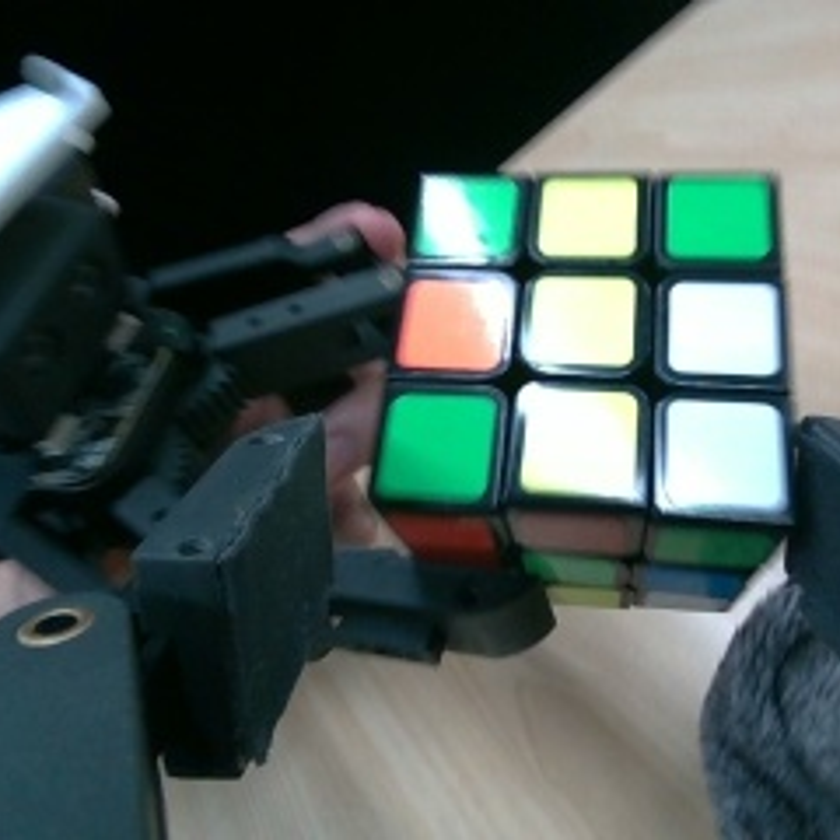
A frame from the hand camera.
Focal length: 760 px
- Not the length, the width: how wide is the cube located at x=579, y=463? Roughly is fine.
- About 2 inches.
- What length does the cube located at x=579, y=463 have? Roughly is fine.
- Probably 3 inches.
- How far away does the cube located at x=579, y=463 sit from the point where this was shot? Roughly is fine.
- The cube located at x=579, y=463 sits about 4 inches away.
